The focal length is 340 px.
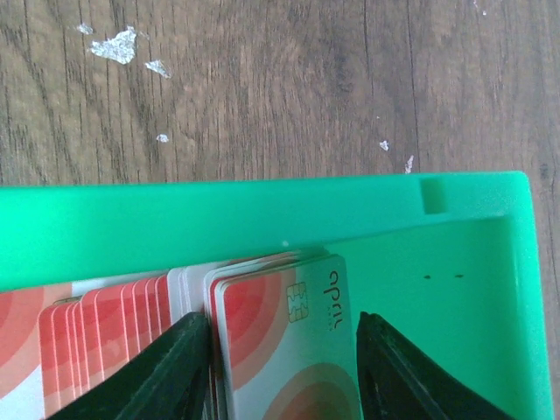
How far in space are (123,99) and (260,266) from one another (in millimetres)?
71

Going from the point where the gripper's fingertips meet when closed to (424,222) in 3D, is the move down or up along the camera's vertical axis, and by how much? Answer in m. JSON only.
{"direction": "up", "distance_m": 0.032}

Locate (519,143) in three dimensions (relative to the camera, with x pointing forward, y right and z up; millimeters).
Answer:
(230, 164, 45)

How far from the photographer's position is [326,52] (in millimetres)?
154

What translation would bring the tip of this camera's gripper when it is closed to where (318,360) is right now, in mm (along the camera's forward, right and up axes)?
(10, 11, -12)

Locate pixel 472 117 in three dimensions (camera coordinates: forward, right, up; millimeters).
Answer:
(206, 118, 56)

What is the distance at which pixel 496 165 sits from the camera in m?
0.21

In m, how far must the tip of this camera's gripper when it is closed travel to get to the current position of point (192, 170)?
0.06

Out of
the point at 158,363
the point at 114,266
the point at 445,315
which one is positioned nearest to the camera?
the point at 114,266

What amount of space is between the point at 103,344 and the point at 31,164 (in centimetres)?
5.6

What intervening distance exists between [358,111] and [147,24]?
0.314 ft

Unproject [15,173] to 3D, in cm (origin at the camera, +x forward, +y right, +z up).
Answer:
(9.7, -7.5, 1.0)

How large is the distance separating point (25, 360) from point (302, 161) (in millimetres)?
112

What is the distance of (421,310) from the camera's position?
0.09 metres

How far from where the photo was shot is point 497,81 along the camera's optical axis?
22.2cm

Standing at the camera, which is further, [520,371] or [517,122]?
[517,122]

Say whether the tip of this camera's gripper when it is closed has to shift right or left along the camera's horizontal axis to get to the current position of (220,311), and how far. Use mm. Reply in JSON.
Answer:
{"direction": "left", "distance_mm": 17}

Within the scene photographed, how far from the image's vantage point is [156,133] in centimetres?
11.6

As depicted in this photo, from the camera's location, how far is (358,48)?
16.4cm

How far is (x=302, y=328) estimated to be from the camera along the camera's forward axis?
10.3 cm

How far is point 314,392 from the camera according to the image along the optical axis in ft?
0.34

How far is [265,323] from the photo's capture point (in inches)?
3.76

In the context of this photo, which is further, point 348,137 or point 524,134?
point 524,134

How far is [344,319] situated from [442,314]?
3.4cm

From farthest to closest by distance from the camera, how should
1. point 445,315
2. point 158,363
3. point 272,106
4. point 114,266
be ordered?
point 272,106, point 445,315, point 158,363, point 114,266

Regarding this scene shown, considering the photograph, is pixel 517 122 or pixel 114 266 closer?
pixel 114 266

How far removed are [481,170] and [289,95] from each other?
0.14 meters
